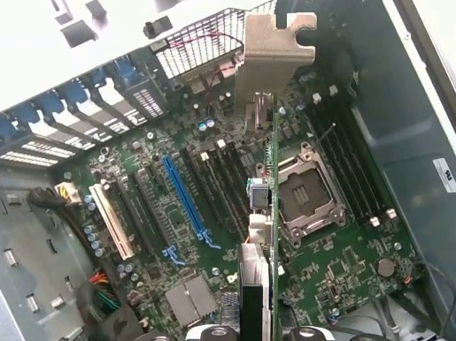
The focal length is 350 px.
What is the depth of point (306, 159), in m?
0.381
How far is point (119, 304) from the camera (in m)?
0.356
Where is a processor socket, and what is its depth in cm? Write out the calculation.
Location: (313, 206)
Opposite edges: (286, 160), (320, 228)
Apparent size = sqrt((320 - 286)^2 + (228 - 160)^2) = 76 px
Actual size ≈ 8.3 cm
Depth = focal length * actual size / apparent size = 350 * 8.3 / 76 = 38.2 cm
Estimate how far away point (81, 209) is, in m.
0.379
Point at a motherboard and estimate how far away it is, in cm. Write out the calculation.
Location: (163, 191)
Opposite edges: (113, 284), (368, 152)
Apparent size = sqrt((368 - 113)^2 + (284 - 152)^2) = 287 px
Actual size ≈ 31.1 cm
Depth = focal length * actual size / apparent size = 350 * 31.1 / 287 = 37.9 cm
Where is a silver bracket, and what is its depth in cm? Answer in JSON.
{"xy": [274, 56], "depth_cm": 11.7}
